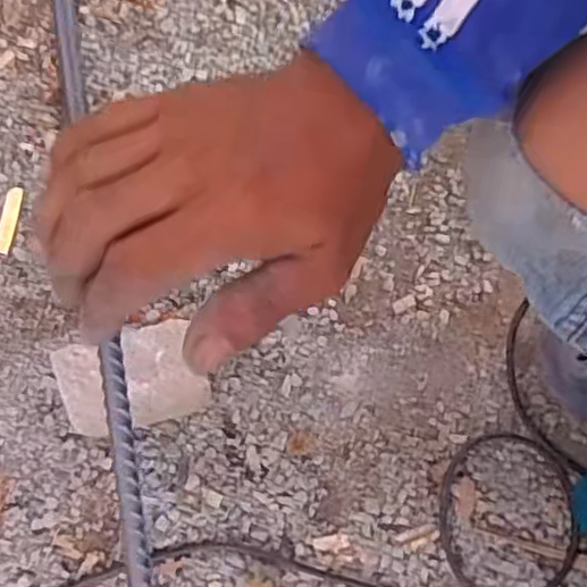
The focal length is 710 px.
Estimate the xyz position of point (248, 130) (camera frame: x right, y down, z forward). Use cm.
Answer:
(-1.6, -5.8, 24.8)

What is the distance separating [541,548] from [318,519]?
17.5cm

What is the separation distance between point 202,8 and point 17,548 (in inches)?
19.83

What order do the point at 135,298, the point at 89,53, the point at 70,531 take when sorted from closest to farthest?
the point at 135,298 → the point at 70,531 → the point at 89,53

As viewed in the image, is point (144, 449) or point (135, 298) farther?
point (144, 449)

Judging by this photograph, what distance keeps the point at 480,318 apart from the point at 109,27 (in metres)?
0.430

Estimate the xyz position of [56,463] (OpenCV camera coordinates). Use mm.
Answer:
(-194, 139, 566)

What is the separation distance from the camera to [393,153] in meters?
0.267

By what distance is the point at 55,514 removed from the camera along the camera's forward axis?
559 millimetres

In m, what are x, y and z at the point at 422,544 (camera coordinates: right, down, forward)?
(0.101, 0.198, 0.575)

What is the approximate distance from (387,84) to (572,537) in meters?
0.459

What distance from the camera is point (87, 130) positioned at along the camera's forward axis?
0.263m

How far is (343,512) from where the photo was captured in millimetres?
578

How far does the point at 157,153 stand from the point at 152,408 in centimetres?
29.6

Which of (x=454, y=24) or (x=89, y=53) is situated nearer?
(x=454, y=24)

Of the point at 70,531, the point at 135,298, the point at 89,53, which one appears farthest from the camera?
the point at 89,53

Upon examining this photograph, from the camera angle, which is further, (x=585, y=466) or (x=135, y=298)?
(x=585, y=466)

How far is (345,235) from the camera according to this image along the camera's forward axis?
25.9 cm

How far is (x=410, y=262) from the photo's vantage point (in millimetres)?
626

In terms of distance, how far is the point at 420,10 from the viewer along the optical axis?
0.250 meters

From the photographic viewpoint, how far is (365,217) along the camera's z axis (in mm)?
264

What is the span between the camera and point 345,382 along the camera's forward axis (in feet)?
1.973

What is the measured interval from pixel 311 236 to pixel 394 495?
38.4 cm
